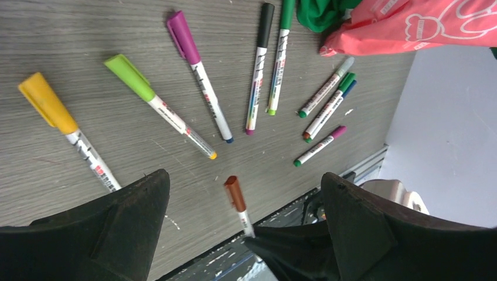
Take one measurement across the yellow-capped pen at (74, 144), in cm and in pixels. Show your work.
True size ≈ 9.3 cm
Edge pixels: (28, 78), (104, 185)
Size in pixels = √((104 - 28)² + (185 - 78)²) = 131 px
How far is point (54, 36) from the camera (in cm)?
15.6
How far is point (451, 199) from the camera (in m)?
0.667
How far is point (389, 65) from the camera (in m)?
0.529
